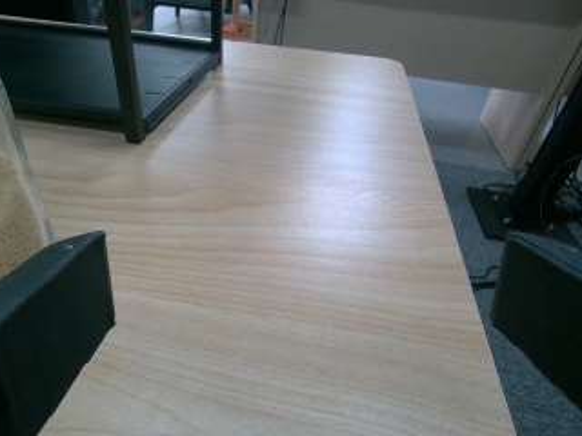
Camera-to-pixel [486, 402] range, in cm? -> Roughly 14 centimeters
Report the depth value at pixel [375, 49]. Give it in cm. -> Roughly 156 centimeters
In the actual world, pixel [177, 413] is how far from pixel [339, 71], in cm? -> Roughly 39 centimeters
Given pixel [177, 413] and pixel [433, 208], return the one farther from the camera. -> Pixel [433, 208]
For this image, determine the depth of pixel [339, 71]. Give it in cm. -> Roughly 43 centimeters
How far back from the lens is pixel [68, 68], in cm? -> Roughly 33 centimeters
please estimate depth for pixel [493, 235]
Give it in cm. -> Roughly 134 centimeters
